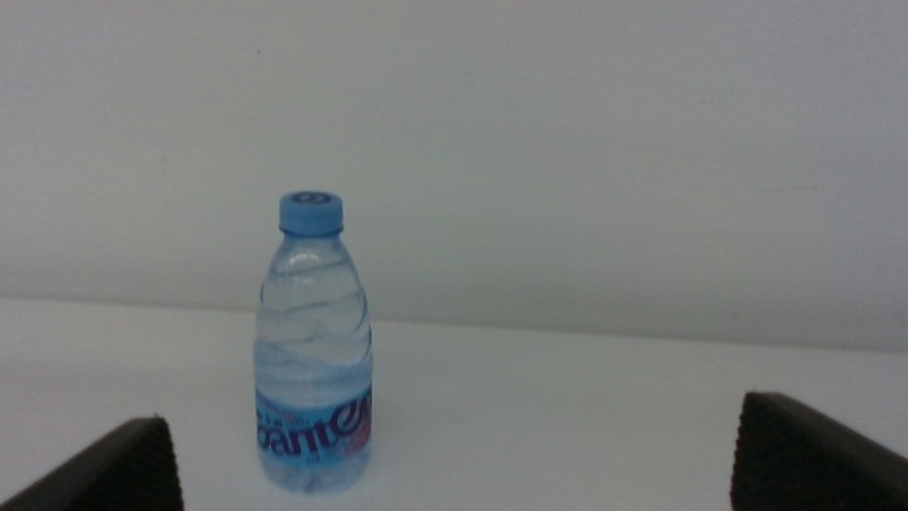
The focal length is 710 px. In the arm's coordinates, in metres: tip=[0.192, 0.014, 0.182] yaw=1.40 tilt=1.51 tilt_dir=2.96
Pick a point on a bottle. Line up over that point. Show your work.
Bottle: at (314, 336)
Spot straight below the gripper: below the image
Error right in the image ≈ -0.054 m
Error up in the image ≈ 0.225 m
Image right, in the arm's axes = (cos(yaw), sin(yaw)) = (cos(1.40), sin(1.40)) = (0.170, 0.985)
Image up, in the arm's axes = (-sin(yaw), cos(yaw)) = (-0.985, 0.170)
Move = error right × image right + error up × image up = -0.054 × (0.170, 0.985) + 0.225 × (-0.985, 0.170) = (-0.231, -0.015) m
New position = tip + move = (0.192, 0.014) + (-0.231, -0.015) = (-0.039, -0.001) m
Length of the move = √((-0.231)² + (-0.015)²) = 0.231 m
Lined up before moving (within 0.02 m)? 0.231 ≥ 0.02, so no
